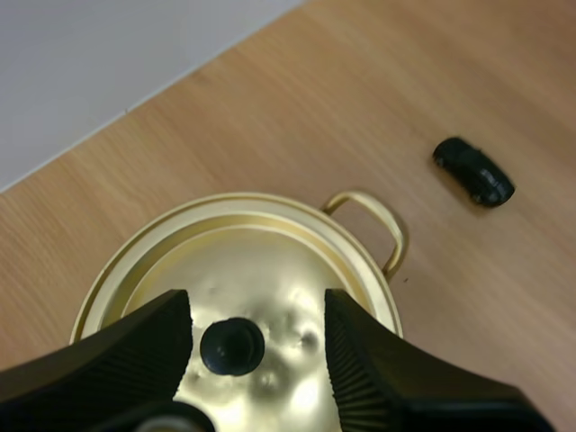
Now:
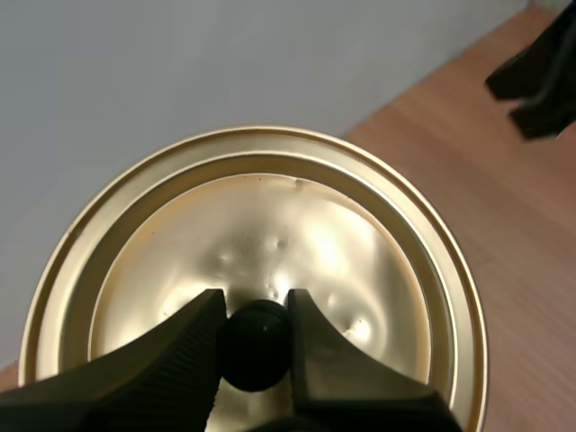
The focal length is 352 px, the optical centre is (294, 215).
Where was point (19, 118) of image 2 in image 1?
out of view
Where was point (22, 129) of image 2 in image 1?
out of view
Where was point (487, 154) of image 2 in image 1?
[482, 39]
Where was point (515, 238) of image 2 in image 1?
[516, 145]
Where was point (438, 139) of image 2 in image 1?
[421, 18]
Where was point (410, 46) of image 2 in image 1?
out of view
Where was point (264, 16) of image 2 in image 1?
out of view
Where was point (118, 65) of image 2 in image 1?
out of view
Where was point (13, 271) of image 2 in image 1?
out of view
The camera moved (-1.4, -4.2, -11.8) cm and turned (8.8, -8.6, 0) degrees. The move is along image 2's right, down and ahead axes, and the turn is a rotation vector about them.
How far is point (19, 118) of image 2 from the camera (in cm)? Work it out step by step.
Same point in image 1: out of view, so can't triangulate
Estimated depth ≈ 23.5 cm
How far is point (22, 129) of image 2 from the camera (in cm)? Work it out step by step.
Same point in image 1: out of view, so can't triangulate
Estimated depth ≈ 24.1 cm
